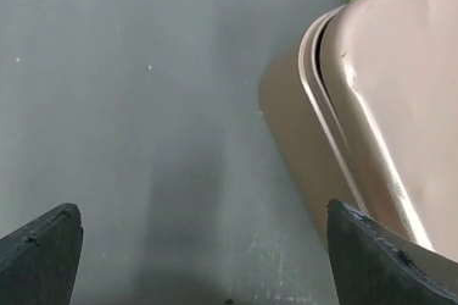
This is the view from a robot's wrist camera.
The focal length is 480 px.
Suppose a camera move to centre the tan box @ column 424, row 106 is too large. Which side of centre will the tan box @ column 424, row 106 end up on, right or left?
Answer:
left
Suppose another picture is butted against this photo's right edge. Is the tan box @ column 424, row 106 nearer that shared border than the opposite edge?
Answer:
yes
